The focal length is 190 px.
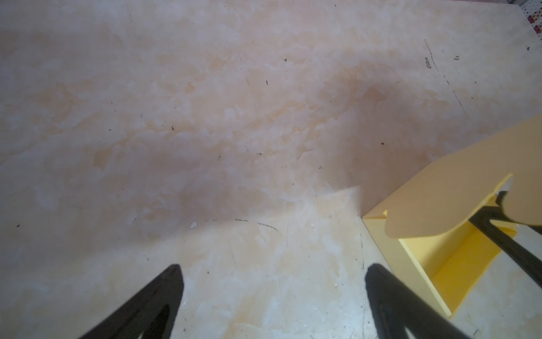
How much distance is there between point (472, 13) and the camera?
41.0 cm

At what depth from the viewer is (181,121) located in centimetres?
21.9

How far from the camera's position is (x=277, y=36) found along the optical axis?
11.07 inches

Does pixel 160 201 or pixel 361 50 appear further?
pixel 361 50

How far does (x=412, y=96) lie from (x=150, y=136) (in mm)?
376

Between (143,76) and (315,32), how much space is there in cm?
25.0

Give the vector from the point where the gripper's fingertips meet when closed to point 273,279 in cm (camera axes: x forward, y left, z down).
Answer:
(10.1, 0.1, 5.6)

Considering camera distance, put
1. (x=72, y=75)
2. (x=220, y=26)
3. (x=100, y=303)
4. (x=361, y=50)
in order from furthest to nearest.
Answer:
(x=361, y=50)
(x=220, y=26)
(x=72, y=75)
(x=100, y=303)

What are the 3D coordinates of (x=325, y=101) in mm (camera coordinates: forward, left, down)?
(268, -71, -86)

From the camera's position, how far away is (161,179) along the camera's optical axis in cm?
19.8

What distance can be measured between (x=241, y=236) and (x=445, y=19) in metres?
0.545

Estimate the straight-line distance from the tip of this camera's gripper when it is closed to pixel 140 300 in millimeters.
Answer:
55

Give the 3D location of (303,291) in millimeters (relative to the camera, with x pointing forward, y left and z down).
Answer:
(198, -30, 120)

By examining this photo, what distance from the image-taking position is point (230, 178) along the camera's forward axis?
21.3cm

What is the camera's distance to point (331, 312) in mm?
198

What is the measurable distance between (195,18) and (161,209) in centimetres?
23.9

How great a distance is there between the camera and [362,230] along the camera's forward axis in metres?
0.229

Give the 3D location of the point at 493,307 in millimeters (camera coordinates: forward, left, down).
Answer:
(238, -272, 164)

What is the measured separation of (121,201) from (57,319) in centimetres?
9.4

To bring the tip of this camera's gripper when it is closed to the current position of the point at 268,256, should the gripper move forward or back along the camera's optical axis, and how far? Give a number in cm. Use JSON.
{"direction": "forward", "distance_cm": 10.6}

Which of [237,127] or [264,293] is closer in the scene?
[264,293]

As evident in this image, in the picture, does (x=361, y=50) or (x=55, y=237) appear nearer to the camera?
(x=55, y=237)

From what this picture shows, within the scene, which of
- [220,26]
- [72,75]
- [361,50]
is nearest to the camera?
[72,75]

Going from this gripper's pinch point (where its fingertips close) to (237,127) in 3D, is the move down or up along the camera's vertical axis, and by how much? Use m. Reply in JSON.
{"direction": "up", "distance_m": 0.096}

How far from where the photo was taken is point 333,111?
266mm

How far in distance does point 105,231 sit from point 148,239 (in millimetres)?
38

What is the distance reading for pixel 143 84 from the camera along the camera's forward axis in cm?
22.1
